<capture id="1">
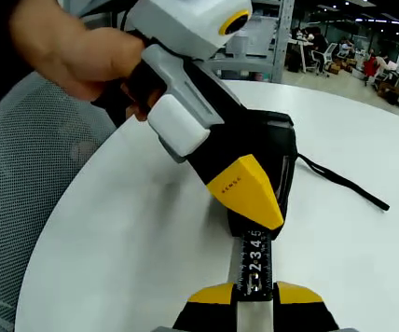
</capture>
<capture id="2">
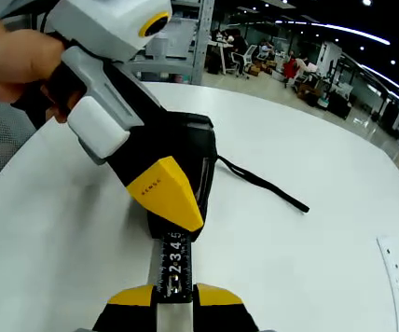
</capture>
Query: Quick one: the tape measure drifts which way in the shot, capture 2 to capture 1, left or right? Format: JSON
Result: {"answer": "right"}
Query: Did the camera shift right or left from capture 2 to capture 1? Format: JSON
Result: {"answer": "left"}
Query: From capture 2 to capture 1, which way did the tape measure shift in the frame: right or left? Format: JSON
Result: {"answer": "right"}
